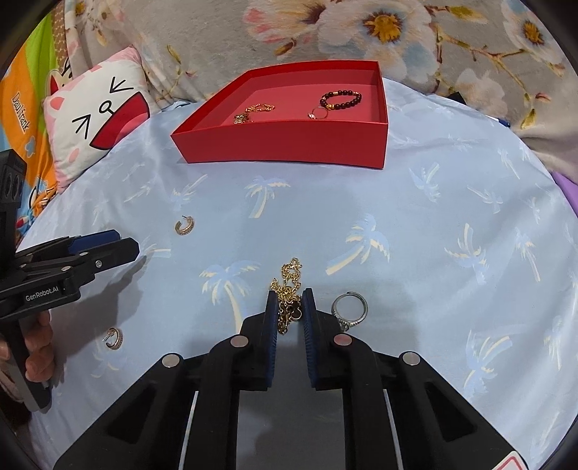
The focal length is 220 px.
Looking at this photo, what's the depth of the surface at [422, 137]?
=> 8.7 inches.
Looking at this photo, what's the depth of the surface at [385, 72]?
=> 12.1 inches.
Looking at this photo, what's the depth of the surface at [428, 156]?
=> 7.8 inches.
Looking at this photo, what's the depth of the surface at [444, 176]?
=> 7.2 inches.
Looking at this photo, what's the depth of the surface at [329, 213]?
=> 6.7 inches.
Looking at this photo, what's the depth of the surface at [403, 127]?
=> 9.3 inches.
